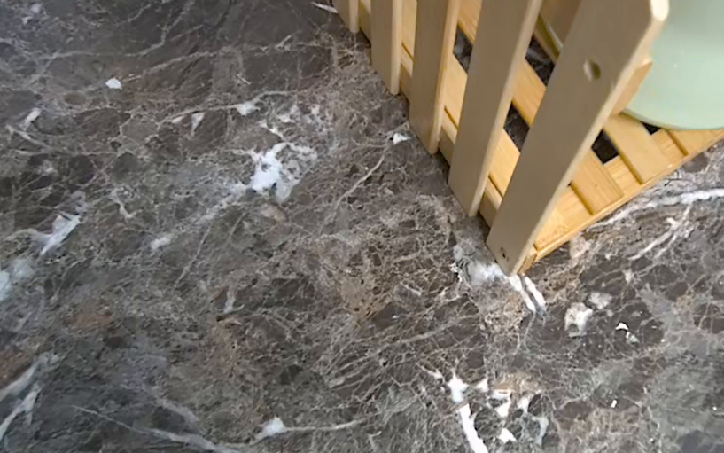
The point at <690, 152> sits 276 mm from the camera.
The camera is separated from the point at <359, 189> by 299 mm.
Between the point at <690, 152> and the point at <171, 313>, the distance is 254 mm.
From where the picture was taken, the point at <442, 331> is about 269 mm away.
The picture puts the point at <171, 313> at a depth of 279 mm.
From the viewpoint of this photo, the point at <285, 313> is 277 mm away.
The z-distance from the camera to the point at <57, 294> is 285 mm.
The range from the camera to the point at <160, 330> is 277 mm.
